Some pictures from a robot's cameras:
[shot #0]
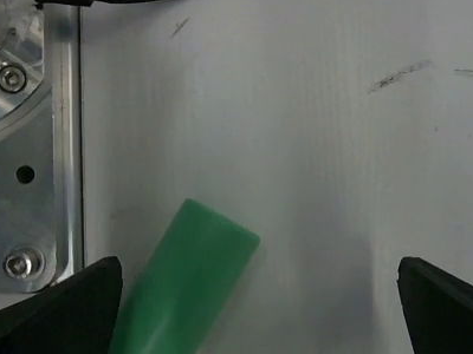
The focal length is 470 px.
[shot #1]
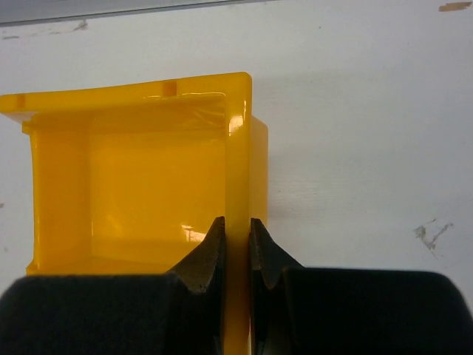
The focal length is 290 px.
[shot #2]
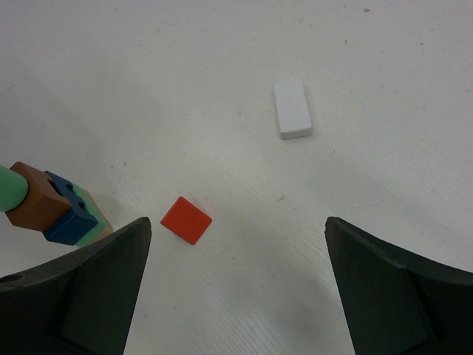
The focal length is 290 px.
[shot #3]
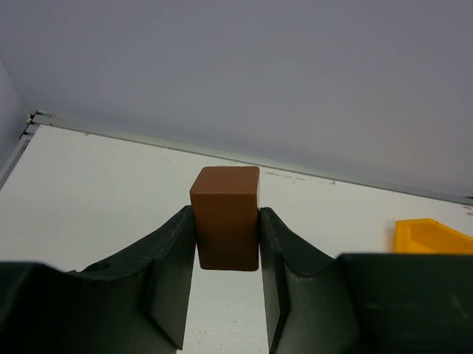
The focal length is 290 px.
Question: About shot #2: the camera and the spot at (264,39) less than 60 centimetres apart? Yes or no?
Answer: yes

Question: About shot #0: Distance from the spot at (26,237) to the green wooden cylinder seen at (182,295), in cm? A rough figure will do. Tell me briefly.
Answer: They're about 6 centimetres apart.

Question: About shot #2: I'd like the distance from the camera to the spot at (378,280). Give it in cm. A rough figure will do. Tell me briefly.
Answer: Around 9 centimetres.

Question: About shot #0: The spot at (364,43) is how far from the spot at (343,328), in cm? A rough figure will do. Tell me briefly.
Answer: The distance is about 11 centimetres.

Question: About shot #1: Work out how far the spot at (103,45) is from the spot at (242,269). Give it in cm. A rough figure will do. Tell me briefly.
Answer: About 31 centimetres.

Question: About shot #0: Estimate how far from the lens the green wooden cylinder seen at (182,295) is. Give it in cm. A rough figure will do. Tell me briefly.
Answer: About 14 centimetres.

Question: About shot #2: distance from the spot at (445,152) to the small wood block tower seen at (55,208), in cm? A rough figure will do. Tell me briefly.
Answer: I get 32 centimetres.

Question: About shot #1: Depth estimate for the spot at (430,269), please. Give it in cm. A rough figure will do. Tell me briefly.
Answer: Looks like 26 centimetres.

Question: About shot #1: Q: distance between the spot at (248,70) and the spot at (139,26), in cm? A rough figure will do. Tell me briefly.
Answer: About 13 centimetres, straight-line.

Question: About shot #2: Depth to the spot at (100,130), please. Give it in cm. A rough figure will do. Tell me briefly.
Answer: 33 centimetres or so.

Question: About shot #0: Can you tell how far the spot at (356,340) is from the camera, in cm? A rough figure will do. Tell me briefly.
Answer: Roughly 17 centimetres from the viewpoint.

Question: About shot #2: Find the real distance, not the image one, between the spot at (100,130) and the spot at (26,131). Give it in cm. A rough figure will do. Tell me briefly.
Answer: 11 centimetres

